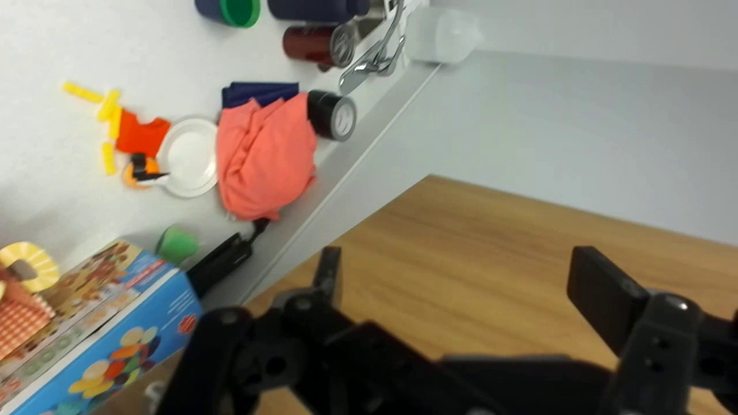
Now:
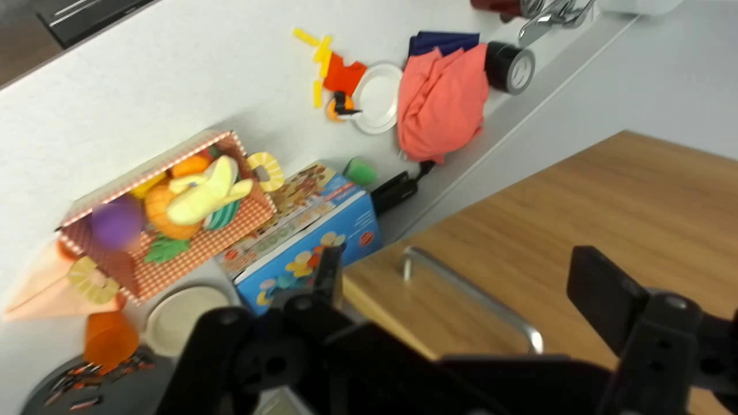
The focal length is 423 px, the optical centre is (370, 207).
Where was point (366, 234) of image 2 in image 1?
[187, 318]
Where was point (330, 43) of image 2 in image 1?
[119, 98]
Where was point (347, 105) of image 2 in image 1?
[149, 168]
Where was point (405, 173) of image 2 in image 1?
[236, 235]
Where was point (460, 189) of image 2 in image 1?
[300, 243]
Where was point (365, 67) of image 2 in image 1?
[169, 123]
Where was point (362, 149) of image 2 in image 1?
[180, 215]
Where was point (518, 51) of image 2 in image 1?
[338, 98]
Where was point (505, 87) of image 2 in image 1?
[330, 135]
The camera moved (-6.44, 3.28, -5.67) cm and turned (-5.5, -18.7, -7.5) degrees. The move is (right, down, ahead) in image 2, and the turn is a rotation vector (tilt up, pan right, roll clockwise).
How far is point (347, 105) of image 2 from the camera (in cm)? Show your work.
Same point in image 1: (149, 168)
Lens distortion: small
Without the rotation = (149, 168) rotated by (5.5, 18.7, 7.5) degrees = (310, 115)
Parallax in x = 310 - 347 = -37 px
Pixels from centre = 310 - 370 = -60 px
Depth = (focal length * move right - pixels from centre * move ahead) / parallax = (423 * (-6.44) - (-60) * (-5.67)) / (-37) = (-2724.12 - 340.2) / (-37) = -3064.32 / (-37) = 82.8 cm
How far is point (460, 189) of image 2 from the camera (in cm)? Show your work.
Same point in image 1: (300, 243)
Lens distortion: small
Without the rotation = (300, 243) rotated by (5.5, 18.7, 7.5) degrees = (438, 202)
Parallax in x = 438 - 460 = -22 px
Pixels from centre = 438 - 370 = 68 px
Depth = (focal length * move right - pixels from centre * move ahead) / parallax = (423 * (-6.44) - 68 * (-5.67)) / (-22) = (-2724.12 - (-385.56)) / (-22) = -2338.56 / (-22) = 106.3 cm
